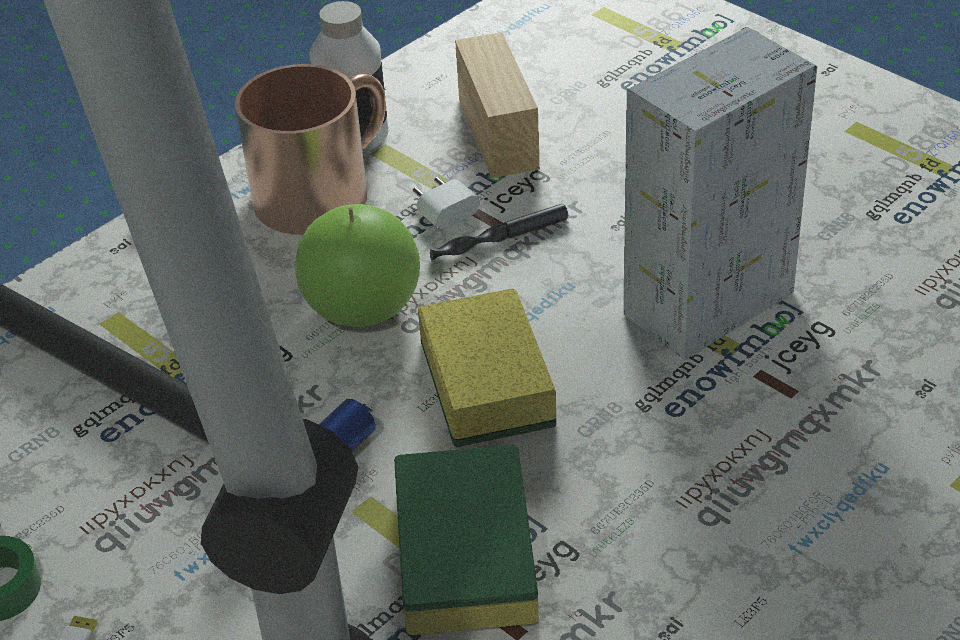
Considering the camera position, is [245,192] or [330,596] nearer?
[330,596]

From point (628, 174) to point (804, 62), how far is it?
12.5cm

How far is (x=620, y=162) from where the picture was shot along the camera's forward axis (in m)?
1.250

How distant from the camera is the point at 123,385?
107.2 centimetres

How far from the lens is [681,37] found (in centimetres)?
136.9

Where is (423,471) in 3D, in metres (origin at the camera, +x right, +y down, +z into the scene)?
(-0.033, 0.089, 0.992)

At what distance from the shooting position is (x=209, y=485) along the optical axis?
103.0cm

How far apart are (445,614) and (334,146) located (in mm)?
377

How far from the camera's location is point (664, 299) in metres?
1.076

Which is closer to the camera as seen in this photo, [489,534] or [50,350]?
[489,534]

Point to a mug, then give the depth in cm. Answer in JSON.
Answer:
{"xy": [310, 157], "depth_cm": 116.0}

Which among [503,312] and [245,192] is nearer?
[503,312]

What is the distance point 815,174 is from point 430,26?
193.0cm

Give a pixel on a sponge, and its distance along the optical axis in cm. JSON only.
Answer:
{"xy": [464, 540], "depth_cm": 95.2}

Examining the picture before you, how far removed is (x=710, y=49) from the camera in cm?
103.0

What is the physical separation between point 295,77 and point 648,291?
1.023ft

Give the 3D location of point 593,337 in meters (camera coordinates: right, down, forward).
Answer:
(0.075, 0.012, 1.111)

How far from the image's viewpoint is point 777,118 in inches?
39.94

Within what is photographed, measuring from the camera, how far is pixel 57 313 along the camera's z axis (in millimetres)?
1154
